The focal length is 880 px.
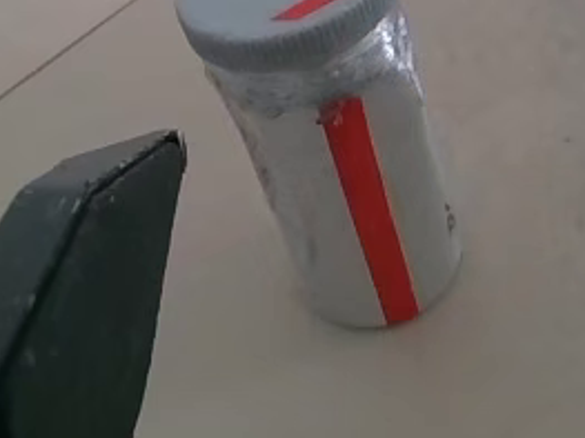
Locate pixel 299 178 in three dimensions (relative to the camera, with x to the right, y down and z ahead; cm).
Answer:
(0.2, -1.0, 20.8)

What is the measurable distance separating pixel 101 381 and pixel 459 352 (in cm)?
17.4

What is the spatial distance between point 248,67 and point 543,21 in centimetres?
16.4

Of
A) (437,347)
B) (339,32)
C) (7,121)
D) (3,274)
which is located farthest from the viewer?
(7,121)

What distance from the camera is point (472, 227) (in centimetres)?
26.3

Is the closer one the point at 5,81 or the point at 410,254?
the point at 410,254

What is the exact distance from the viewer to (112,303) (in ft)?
0.269

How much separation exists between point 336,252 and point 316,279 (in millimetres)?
15

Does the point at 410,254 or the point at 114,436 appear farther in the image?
the point at 410,254

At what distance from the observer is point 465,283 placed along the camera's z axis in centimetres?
25.2

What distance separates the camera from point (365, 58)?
186mm

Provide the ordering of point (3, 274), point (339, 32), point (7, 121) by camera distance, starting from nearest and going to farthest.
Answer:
point (3, 274) < point (339, 32) < point (7, 121)

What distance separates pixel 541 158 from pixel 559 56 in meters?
0.046

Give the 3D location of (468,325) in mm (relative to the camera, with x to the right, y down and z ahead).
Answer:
(49, 29, 244)

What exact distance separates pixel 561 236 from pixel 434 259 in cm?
4.2

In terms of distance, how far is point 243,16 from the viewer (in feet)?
0.593

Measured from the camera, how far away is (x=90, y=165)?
8.7cm

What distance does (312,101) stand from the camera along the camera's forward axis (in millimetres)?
188

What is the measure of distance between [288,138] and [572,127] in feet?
0.390

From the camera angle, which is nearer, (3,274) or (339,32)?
(3,274)

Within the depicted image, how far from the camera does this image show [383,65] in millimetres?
191

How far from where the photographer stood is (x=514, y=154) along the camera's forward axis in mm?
273

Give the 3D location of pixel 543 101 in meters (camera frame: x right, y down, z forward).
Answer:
(0.084, -0.039, 0.283)
